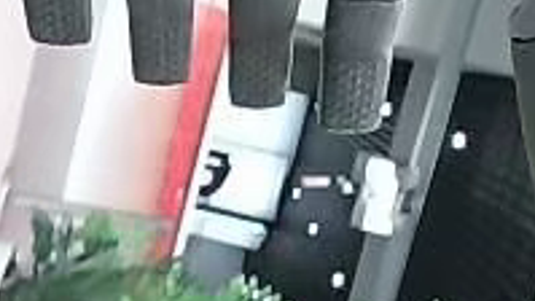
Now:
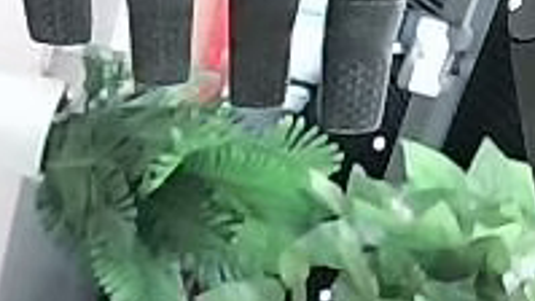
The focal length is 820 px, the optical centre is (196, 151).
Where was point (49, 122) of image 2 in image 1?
out of view
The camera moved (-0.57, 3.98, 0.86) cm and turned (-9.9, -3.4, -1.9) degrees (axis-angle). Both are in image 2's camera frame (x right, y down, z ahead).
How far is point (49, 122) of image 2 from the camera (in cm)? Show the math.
Match in image 1: out of view, so can't triangulate
Estimated depth ≈ 167.3 cm
